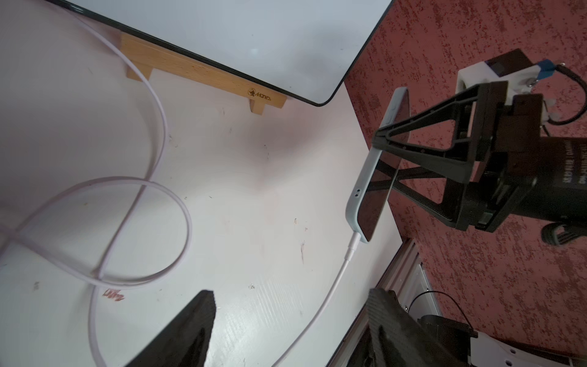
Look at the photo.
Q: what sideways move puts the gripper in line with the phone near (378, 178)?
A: About 8.3 centimeters right, I think.
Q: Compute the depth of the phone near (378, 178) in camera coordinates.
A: The phone near (378, 178) sits about 19.7 centimeters away.
